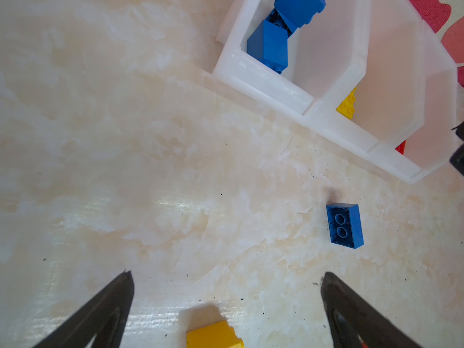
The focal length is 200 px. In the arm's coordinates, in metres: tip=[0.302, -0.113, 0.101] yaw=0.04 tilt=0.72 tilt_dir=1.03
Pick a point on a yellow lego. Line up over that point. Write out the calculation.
Yellow lego: at (214, 336)
Going straight down, the gripper lands at: (180, 241)
Offset right in the image ≈ 0.028 m
Offset up in the image ≈ -0.075 m
Image right, in the arm's axes = (cos(yaw), sin(yaw)) = (cos(0.04), sin(0.04)) = (0.999, 0.040)
Image up, in the arm's axes = (-sin(yaw), cos(yaw)) = (-0.040, 0.999)
Move = offset right * image right + offset up * image up = 0.028 * (0.999, 0.040) + (-0.075) * (-0.040, 0.999) = (0.031, -0.074) m
New position = tip + move = (0.302, -0.113) + (0.031, -0.074) = (0.333, -0.187) m
Length of the move = sqrt(0.031^2 + (-0.074)^2) = 0.080 m
Lined up already (within 0.02 m)? 0.080 >= 0.02, so no
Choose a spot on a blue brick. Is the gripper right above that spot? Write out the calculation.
Blue brick: at (301, 13)
Going straight down, the gripper lands at: (180, 241)
Offset right in the image ≈ 0.109 m
Offset up in the image ≈ 0.215 m
Image right, in the arm's axes = (cos(yaw), sin(yaw)) = (cos(0.04), sin(0.04)) = (0.999, 0.040)
Image up, in the arm's axes = (-sin(yaw), cos(yaw)) = (-0.040, 0.999)
Move = offset right * image right + offset up * image up = 0.109 * (0.999, 0.040) + 0.215 * (-0.040, 0.999) = (0.100, 0.219) m
New position = tip + move = (0.302, -0.113) + (0.100, 0.219) = (0.402, 0.106) m
Length of the move = sqrt(0.100^2 + 0.219^2) = 0.241 m
Lined up (within 0.02 m)? 0.241 >= 0.02, so no
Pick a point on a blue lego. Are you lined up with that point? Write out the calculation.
Blue lego: at (344, 215)
Going straight down, the gripper lands at: (180, 241)
Offset right in the image ≈ 0.202 m
Offset up in the image ≈ 0.014 m
Image right, in the arm's axes = (cos(yaw), sin(yaw)) = (cos(0.04), sin(0.04)) = (0.999, 0.040)
Image up, in the arm's axes = (-sin(yaw), cos(yaw)) = (-0.040, 0.999)
Move = offset right * image right + offset up * image up = 0.202 * (0.999, 0.040) + 0.014 * (-0.040, 0.999) = (0.201, 0.022) m
New position = tip + move = (0.302, -0.113) + (0.201, 0.022) = (0.503, -0.091) m
Length of the move = sqrt(0.201^2 + 0.022^2) = 0.202 m
Lined up (within 0.02 m)? 0.202 >= 0.02, so no
